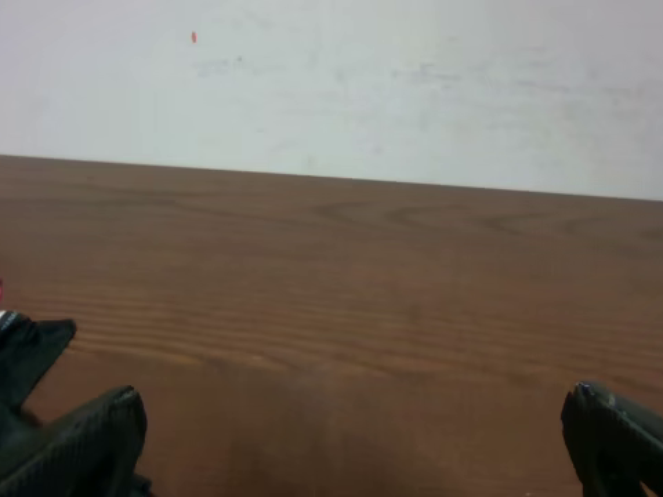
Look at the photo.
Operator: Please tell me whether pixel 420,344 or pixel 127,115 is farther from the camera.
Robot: pixel 127,115
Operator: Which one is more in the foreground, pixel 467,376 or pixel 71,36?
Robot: pixel 467,376
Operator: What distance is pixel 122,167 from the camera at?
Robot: 629 mm
